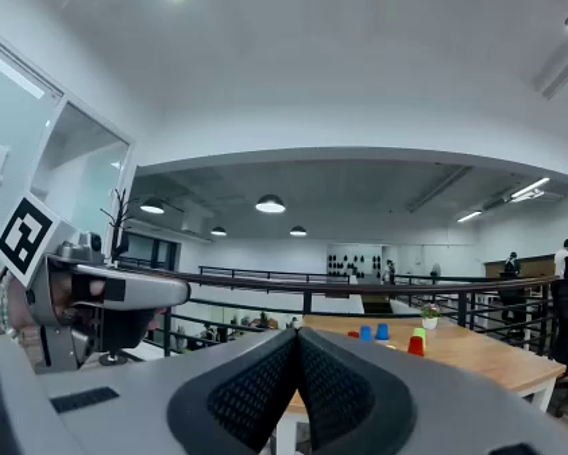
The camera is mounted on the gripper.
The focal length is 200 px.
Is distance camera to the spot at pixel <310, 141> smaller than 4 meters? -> Yes
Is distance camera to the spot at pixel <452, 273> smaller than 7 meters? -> Yes
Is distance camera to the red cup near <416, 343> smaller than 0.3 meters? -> No
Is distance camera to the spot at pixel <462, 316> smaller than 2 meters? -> Yes
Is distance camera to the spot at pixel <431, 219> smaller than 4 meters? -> No
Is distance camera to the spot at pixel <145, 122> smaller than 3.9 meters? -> Yes
